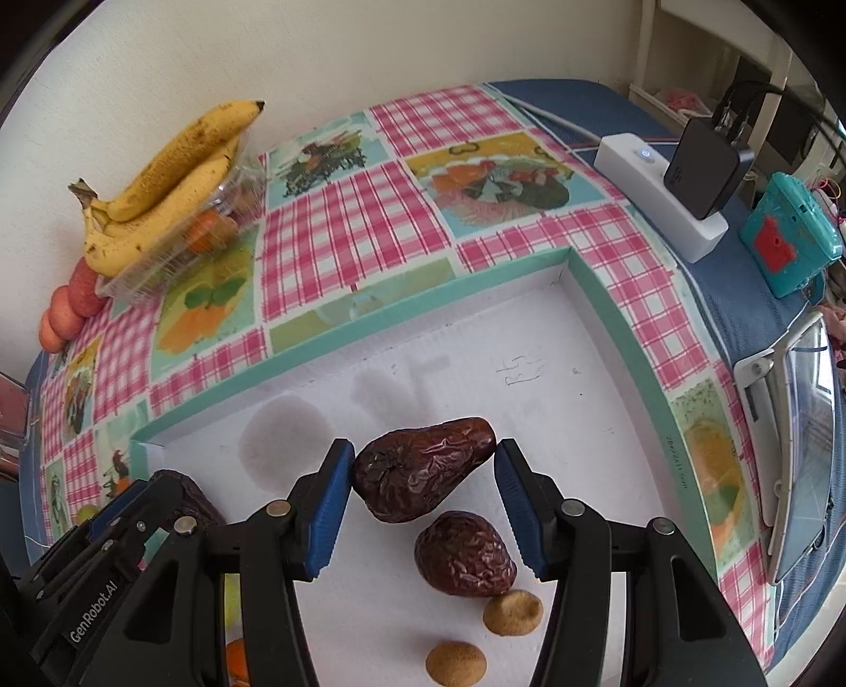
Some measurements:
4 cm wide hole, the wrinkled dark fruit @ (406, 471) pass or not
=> Yes.
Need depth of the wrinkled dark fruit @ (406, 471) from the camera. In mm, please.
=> About 101 mm.
